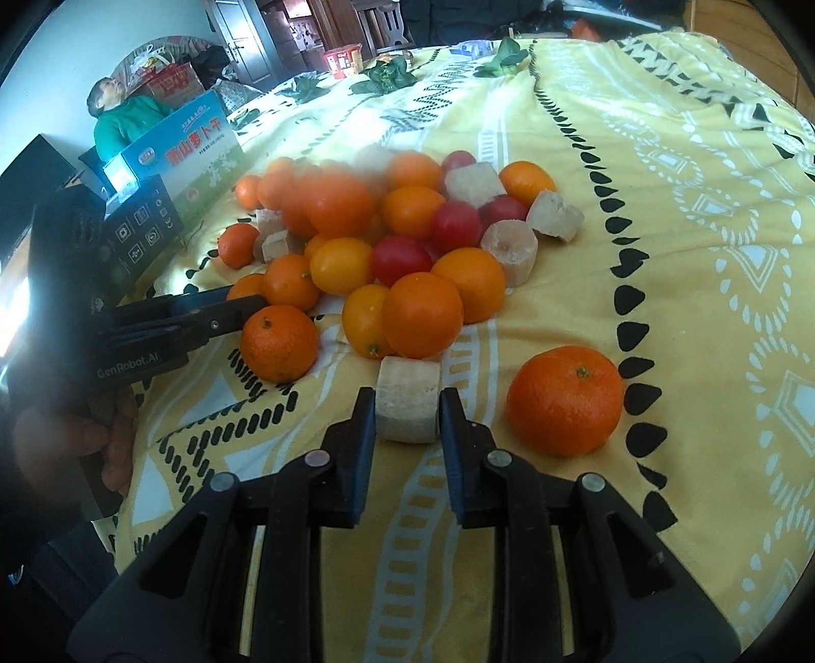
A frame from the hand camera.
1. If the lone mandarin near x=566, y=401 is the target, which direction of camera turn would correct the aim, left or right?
Right
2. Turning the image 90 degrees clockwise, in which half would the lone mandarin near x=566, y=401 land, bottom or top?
Bottom
